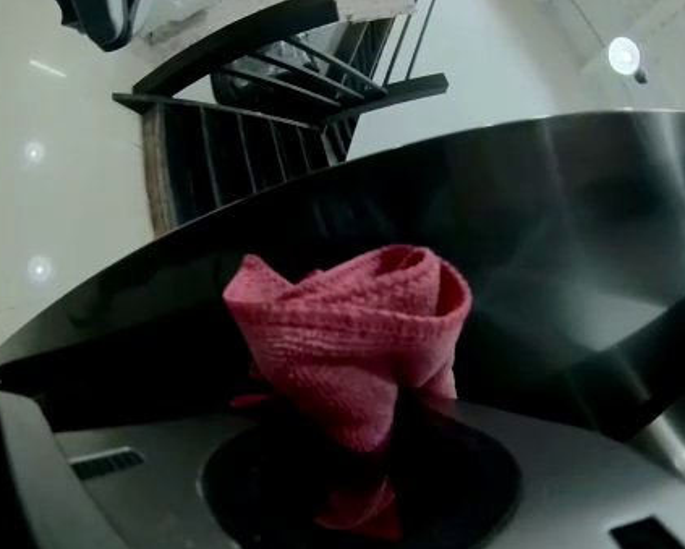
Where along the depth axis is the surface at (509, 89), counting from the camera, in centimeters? 229.1 centimeters
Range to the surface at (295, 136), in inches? 72.8 inches
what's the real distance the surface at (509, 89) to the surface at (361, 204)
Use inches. 152.7 inches
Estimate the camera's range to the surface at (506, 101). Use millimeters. 2334 millimeters
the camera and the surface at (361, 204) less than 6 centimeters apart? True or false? false
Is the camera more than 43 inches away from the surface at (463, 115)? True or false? true
